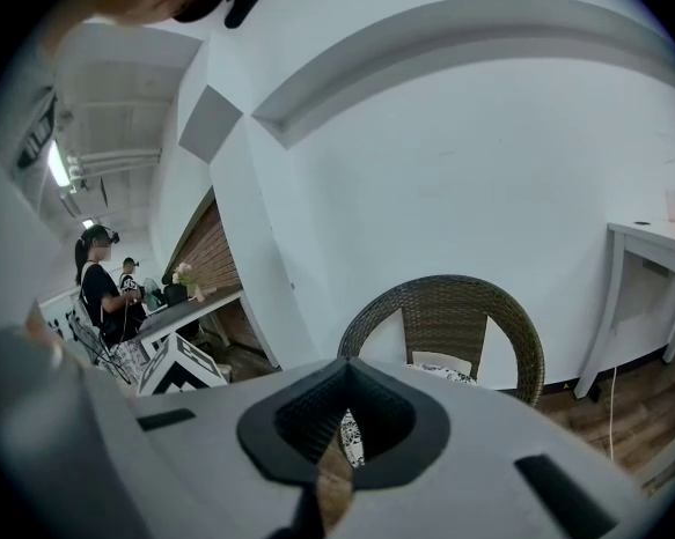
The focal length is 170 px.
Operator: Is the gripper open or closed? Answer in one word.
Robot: Closed
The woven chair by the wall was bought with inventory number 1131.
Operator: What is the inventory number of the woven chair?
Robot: It is 1131
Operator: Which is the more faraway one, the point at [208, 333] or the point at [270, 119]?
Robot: the point at [208, 333]
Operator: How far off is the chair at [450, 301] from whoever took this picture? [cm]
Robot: approx. 46.7 centimetres
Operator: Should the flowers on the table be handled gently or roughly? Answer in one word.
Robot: Gently
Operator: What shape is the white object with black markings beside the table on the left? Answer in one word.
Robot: Cube
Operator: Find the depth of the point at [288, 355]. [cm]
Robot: approx. 84.5 centimetres
